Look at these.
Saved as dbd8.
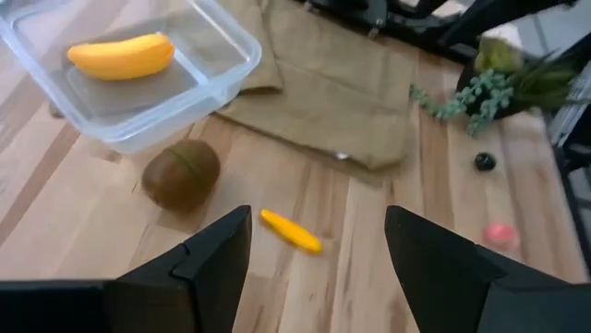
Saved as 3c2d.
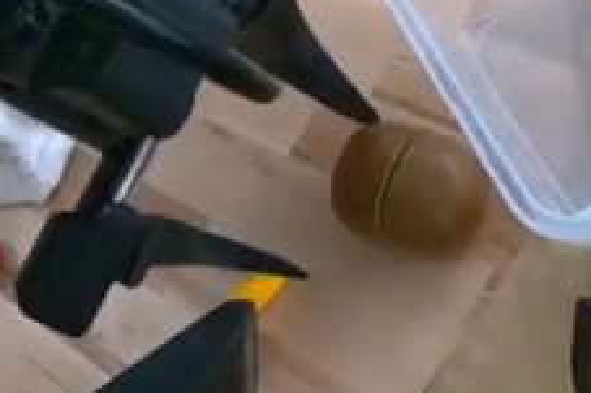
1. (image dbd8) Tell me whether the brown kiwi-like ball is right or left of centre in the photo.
left
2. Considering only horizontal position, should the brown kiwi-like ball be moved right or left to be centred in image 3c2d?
left
